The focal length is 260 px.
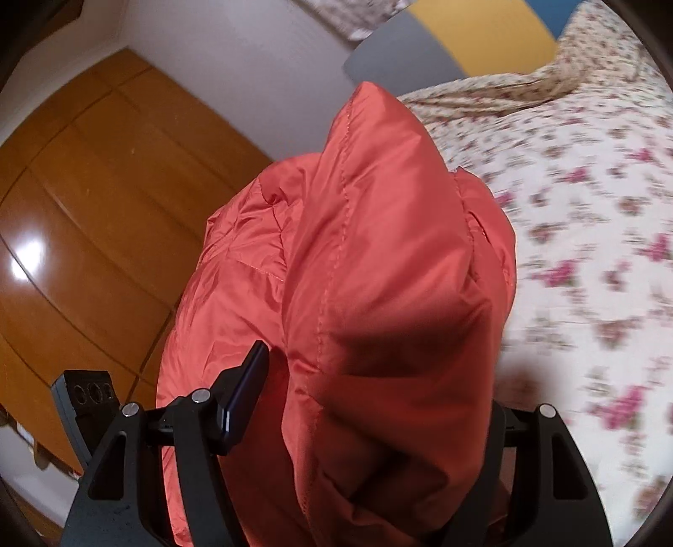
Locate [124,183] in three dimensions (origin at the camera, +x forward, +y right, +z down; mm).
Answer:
(995, -1171, -547)

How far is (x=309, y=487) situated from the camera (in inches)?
2.46

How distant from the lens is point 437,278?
68 mm

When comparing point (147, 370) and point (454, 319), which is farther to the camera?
point (147, 370)

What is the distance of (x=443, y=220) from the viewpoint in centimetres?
7.6

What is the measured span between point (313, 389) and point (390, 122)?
9.9 cm

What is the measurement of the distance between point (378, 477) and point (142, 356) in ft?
4.458

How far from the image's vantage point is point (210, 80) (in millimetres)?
1171

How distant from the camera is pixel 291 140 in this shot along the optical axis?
1490 millimetres

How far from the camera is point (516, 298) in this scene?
175 mm

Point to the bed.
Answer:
(589, 211)

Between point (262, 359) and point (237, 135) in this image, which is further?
point (237, 135)

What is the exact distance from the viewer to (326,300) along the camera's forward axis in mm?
80

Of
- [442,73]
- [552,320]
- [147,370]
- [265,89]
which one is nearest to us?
[552,320]

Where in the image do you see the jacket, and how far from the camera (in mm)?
[379, 274], 73 mm

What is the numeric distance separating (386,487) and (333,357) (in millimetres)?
48

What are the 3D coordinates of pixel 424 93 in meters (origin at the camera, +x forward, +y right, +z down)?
(0.665, 0.300, -0.637)

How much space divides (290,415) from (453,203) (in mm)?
92

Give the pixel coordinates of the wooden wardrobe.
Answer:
(97, 202)

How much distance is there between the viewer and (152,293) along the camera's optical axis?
106.2cm
